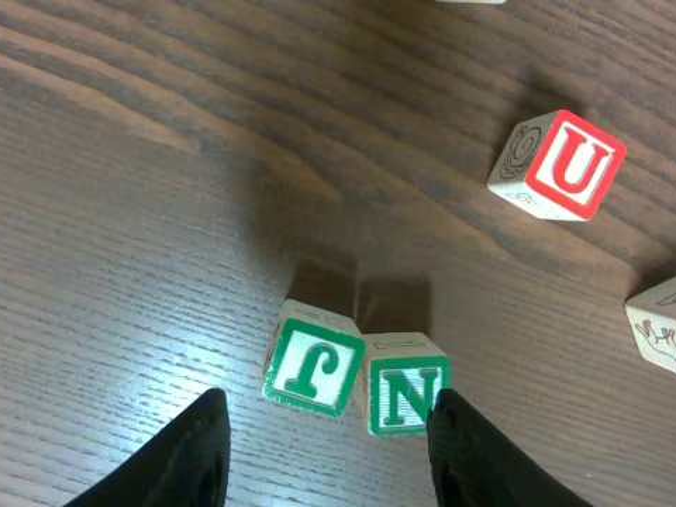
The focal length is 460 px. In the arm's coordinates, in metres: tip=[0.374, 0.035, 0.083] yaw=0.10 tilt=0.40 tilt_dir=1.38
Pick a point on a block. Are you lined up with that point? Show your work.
Block: at (562, 159)
Where the gripper would land: (300, 340)
Offset right in the image: about 0.092 m
Offset up in the image: about 0.064 m
Image right, in the arm's axes = (cos(yaw), sin(yaw)) = (cos(0.10), sin(0.10)) = (0.995, 0.100)
Image up, in the arm's axes = (-sin(yaw), cos(yaw)) = (-0.100, 0.995)
Move = offset right * image right + offset up * image up = 0.092 * (0.995, 0.100) + 0.064 * (-0.100, 0.995) = (0.085, 0.073) m
Target = tip + move = (0.374, 0.035) + (0.085, 0.073) = (0.459, 0.108) m
Length of the move = sqrt(0.085^2 + 0.073^2) = 0.112 m
Lined up (within 0.02 m)? 0.112 >= 0.02, so no
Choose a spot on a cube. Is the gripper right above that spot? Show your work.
Cube: at (317, 347)
Where the gripper would land: (300, 340)
Offset right in the image: about 0.006 m
Offset up in the image: about -0.003 m
Image right, in the arm's axes = (cos(yaw), sin(yaw)) = (cos(0.10), sin(0.10)) = (0.995, 0.100)
Image up, in the arm's axes = (-sin(yaw), cos(yaw)) = (-0.100, 0.995)
Move = offset right * image right + offset up * image up = 0.006 * (0.995, 0.100) + (-0.003) * (-0.100, 0.995) = (0.006, -0.002) m
Target = tip + move = (0.374, 0.035) + (0.006, -0.002) = (0.380, 0.033) m
Length of the move = sqrt(0.006^2 + (-0.002)^2) = 0.006 m
Lined up (within 0.02 m)? 0.006 < 0.02, so yes
